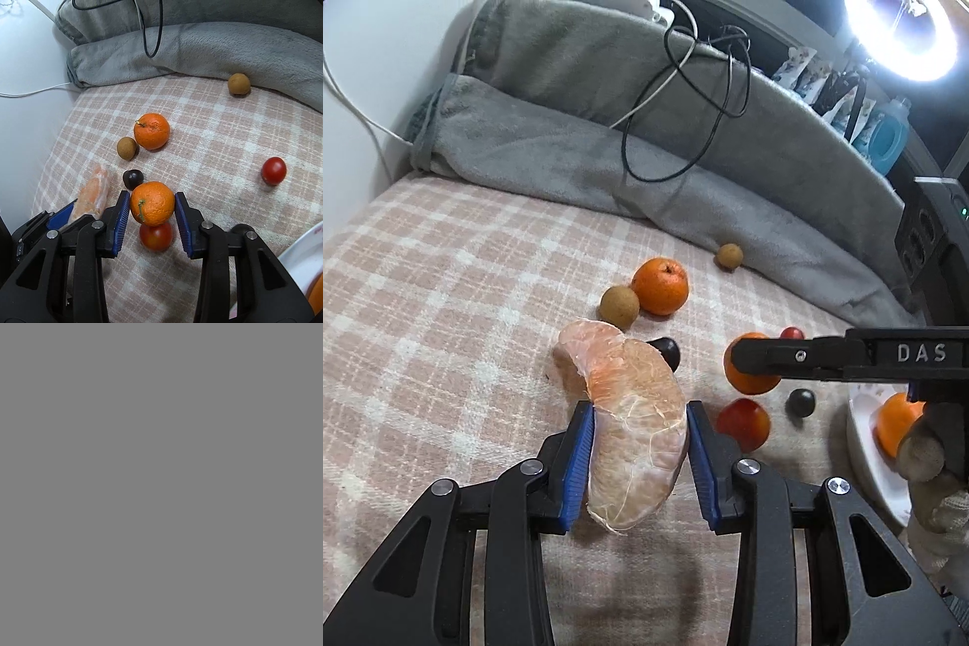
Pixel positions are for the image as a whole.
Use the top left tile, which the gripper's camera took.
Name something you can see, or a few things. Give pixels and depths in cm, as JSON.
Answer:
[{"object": "orange", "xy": [152, 203], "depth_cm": 11.0}]

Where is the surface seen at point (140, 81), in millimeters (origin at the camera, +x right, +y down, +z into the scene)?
(-35, -135, 232)

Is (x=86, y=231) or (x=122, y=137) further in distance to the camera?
(x=122, y=137)

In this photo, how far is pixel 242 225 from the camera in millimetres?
110

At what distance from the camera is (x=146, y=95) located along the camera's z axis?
8.44 inches

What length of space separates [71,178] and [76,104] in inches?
7.34

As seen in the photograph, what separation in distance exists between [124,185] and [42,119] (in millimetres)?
271

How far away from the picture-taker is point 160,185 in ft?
0.397

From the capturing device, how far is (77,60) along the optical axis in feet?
0.792

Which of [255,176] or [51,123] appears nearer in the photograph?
[255,176]

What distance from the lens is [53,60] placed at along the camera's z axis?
0.228 m

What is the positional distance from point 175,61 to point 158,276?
0.261 metres

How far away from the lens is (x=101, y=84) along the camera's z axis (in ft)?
0.876

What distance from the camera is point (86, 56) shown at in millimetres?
237

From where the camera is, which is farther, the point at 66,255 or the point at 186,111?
the point at 186,111

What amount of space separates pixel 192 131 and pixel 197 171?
0.150 feet

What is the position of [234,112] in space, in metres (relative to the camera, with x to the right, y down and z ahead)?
(0.085, -0.055, 0.155)

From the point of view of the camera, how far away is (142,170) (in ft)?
0.582
